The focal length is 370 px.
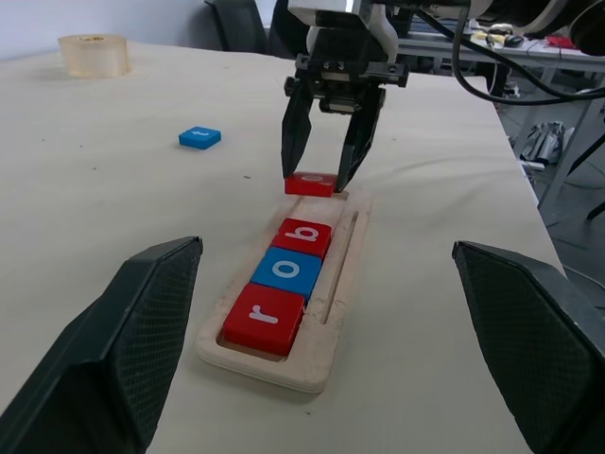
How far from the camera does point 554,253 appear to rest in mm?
233

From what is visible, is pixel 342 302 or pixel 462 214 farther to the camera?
pixel 462 214

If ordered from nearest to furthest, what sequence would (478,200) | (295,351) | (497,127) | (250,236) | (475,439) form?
(475,439) < (295,351) < (250,236) < (478,200) < (497,127)

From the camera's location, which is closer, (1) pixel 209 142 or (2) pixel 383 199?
(2) pixel 383 199

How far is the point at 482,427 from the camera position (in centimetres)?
12.6

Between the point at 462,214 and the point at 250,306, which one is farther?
the point at 462,214

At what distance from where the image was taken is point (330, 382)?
0.487 ft

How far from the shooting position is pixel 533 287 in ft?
0.229

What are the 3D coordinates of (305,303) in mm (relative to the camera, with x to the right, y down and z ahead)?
(2, 34, 171)

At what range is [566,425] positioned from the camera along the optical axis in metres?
0.061

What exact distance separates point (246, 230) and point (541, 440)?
0.612 ft

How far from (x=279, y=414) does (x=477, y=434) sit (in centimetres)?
6.9

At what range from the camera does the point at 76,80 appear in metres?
0.517

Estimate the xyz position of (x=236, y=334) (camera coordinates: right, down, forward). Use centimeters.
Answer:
(-2.7, 4.4, 15.4)

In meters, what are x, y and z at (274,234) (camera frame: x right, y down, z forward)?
(-0.016, 0.003, 0.220)

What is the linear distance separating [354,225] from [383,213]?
0.032 meters

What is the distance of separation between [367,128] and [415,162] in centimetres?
9.2

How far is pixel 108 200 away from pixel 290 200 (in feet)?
0.409

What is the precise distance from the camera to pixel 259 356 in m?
0.152

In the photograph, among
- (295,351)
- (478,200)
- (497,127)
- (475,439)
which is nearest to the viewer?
(475,439)

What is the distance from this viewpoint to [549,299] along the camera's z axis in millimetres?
66

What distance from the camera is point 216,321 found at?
0.162 m
